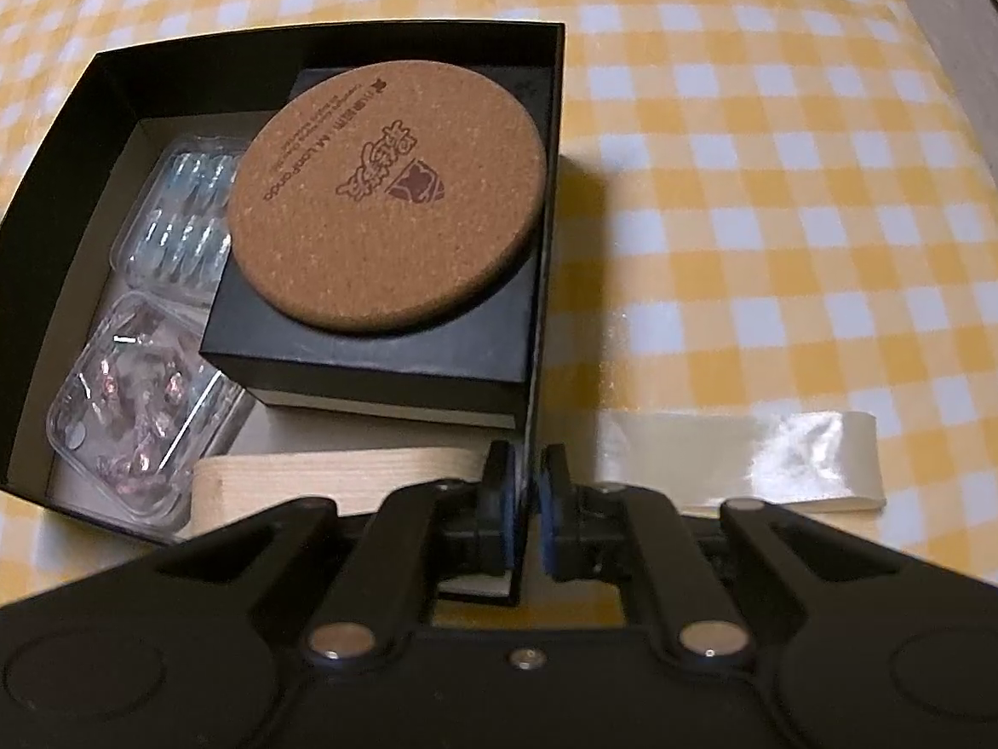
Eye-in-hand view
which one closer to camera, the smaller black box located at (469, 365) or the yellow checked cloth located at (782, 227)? The smaller black box.
